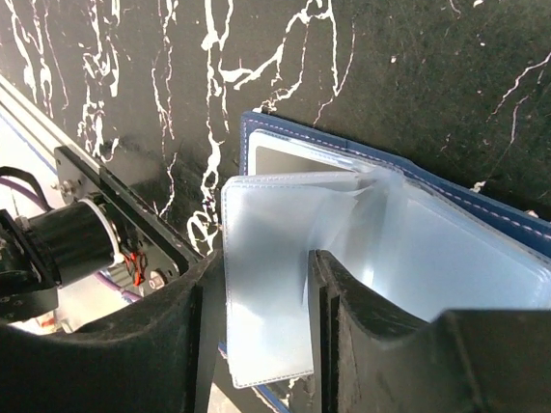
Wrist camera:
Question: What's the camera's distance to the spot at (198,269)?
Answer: It's about 116 mm away.

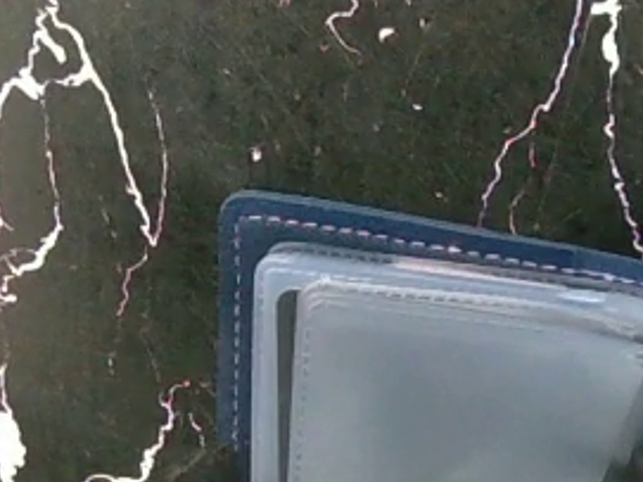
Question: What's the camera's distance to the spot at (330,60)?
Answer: It's about 147 mm away.

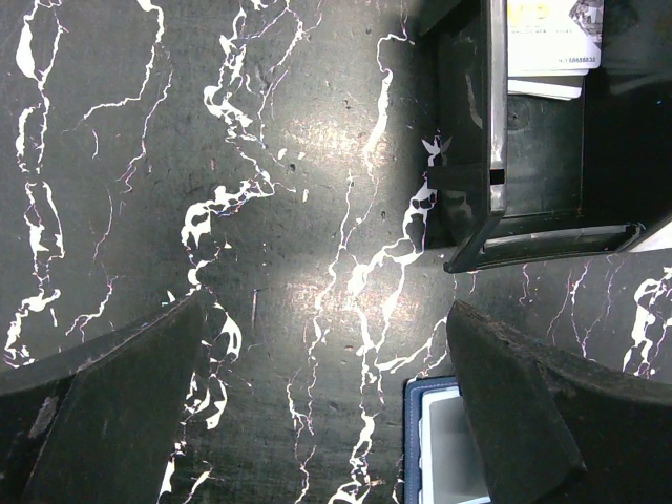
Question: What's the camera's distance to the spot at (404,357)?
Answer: It's about 282 mm away.

